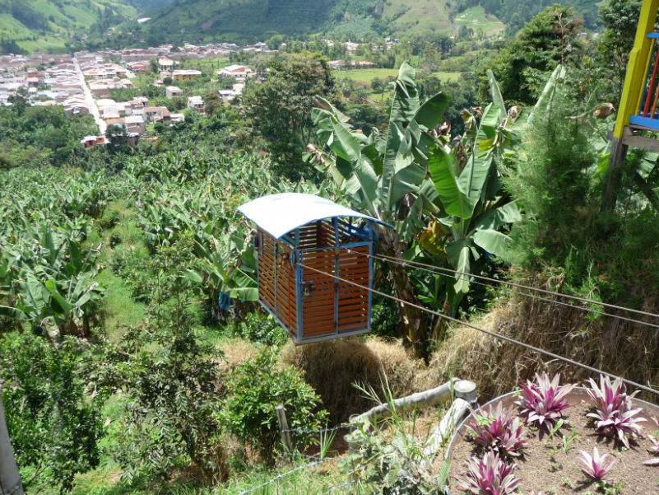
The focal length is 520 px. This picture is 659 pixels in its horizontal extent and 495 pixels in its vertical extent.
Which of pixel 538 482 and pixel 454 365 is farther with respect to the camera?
pixel 454 365

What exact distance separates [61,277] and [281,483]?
9861mm

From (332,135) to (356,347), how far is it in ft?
11.8

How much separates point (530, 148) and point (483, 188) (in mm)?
1525

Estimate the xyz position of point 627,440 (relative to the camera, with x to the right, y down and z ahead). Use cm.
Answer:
(240, 155, 419)

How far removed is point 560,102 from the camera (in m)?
6.36

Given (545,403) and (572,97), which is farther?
(572,97)

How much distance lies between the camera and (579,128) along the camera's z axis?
645 cm

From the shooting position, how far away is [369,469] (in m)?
3.76

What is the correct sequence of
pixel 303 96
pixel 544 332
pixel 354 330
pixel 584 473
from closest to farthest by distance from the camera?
pixel 584 473
pixel 544 332
pixel 354 330
pixel 303 96

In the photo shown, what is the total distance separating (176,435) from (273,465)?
1.65m

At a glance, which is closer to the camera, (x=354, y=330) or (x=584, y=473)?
(x=584, y=473)

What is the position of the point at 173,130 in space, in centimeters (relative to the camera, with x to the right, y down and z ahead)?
(-2268, -1696, 7570)

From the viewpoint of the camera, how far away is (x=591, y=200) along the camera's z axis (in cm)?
642

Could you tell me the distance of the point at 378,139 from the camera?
8.95 metres

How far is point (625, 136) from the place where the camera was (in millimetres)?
6001

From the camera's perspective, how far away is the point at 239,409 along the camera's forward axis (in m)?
6.39

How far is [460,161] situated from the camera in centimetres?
881

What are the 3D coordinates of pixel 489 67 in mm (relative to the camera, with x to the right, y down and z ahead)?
(7616, -8598, 24822)

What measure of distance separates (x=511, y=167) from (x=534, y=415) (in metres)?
4.29

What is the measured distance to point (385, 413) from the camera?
5.93m

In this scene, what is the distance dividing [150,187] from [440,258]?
1923cm

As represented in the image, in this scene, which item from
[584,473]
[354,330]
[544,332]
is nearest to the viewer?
[584,473]
